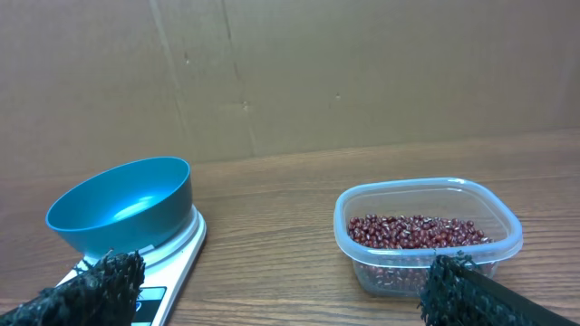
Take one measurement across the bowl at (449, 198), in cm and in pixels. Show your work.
Real span ~ 15.3 cm
Edges: (338, 245), (521, 226)
Span in the image = sqrt((521 - 338)**2 + (245 - 226)**2) = 184 px
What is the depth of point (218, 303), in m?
0.313
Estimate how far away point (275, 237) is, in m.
0.395
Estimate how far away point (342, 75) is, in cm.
56.4
